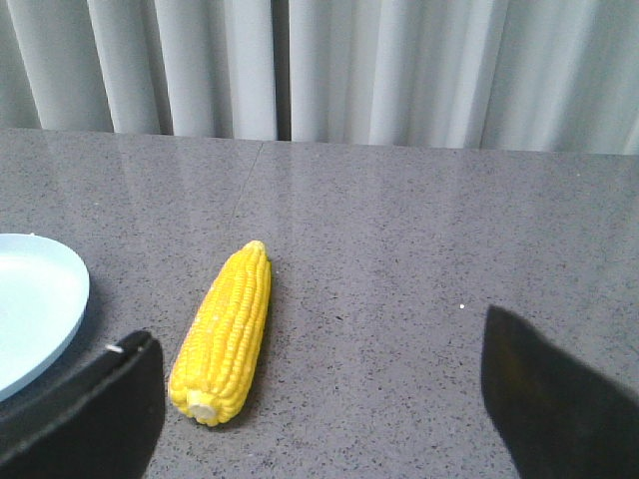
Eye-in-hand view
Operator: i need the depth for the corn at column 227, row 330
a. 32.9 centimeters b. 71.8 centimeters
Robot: a
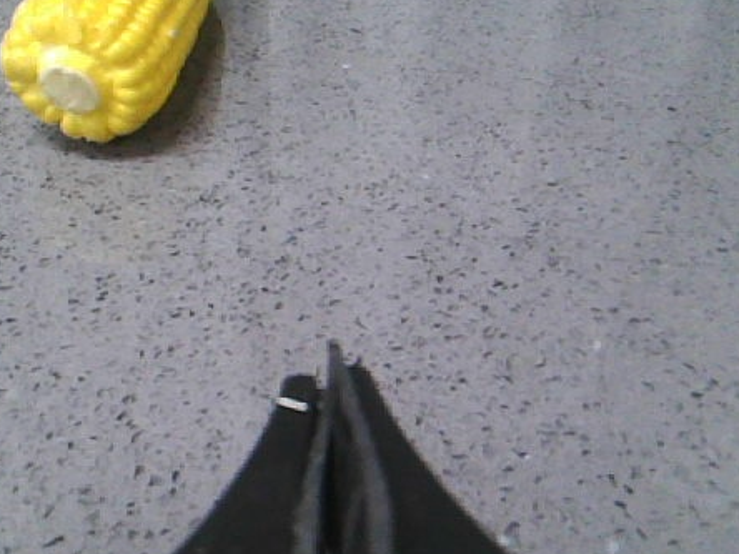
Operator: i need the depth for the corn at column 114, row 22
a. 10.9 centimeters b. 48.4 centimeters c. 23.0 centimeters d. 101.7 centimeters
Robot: c
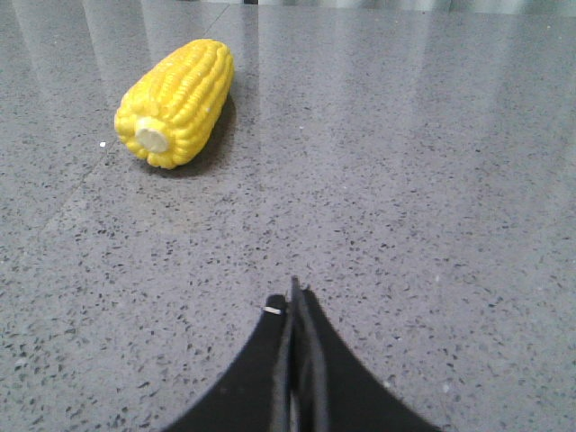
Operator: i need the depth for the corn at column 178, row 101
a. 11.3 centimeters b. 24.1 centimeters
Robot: b
